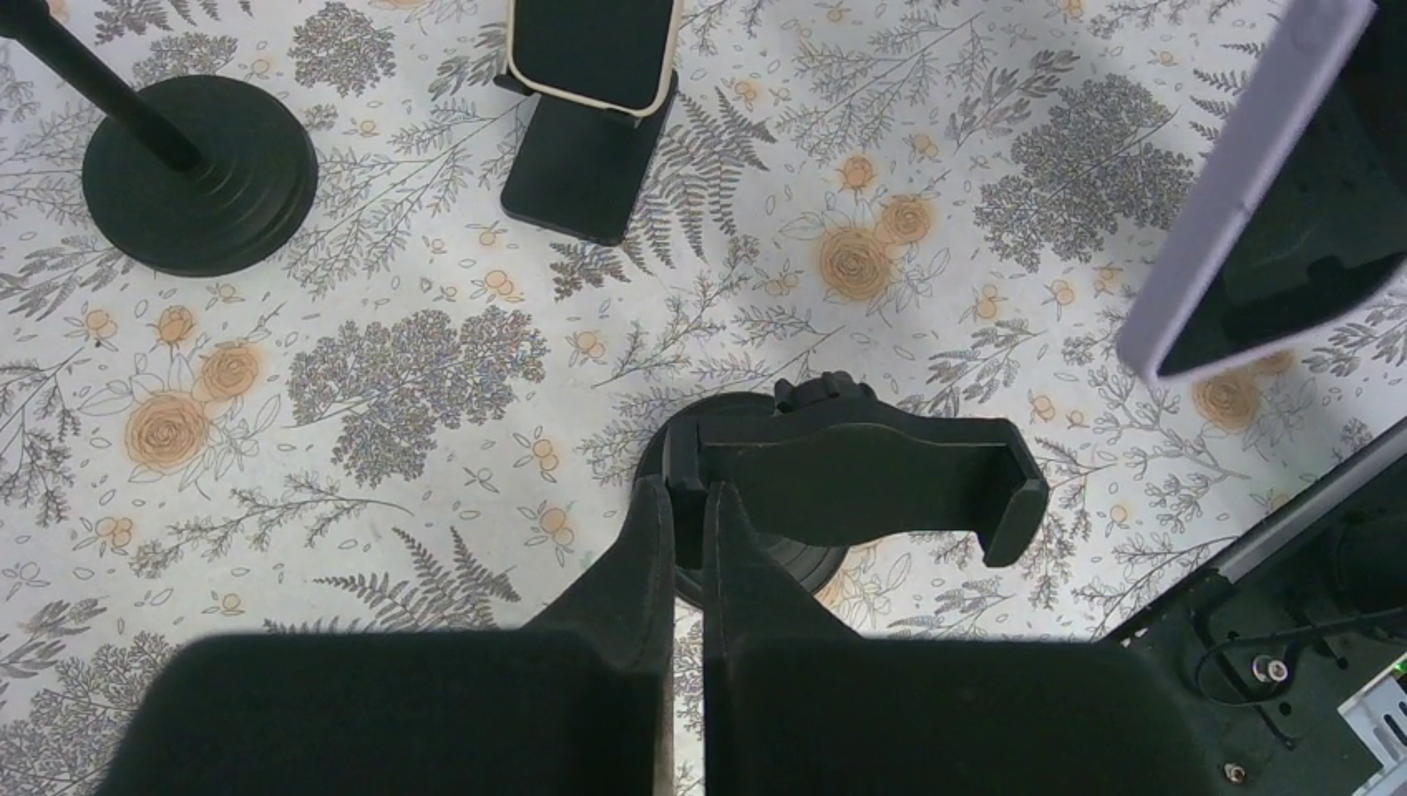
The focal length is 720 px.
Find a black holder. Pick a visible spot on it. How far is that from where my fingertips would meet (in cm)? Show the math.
Where the fingertips would meet: at (696, 495), depth ≈ 14.9 cm
Black holder: at (203, 158), depth ≈ 36.4 cm
Ahead = object depth − fingertip depth = 36.4 − 14.9 = 21.5 cm
Right of the fingertips ≈ -25.8 cm
Down from the fingertips ≈ -14.6 cm
Straight-line distance = √(ahead² + right² + down²) = √(21.5² + (-25.8)² + (-14.6)²) = 36.6 cm
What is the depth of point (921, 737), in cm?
3.1
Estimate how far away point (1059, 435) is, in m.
0.384
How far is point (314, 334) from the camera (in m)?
0.368
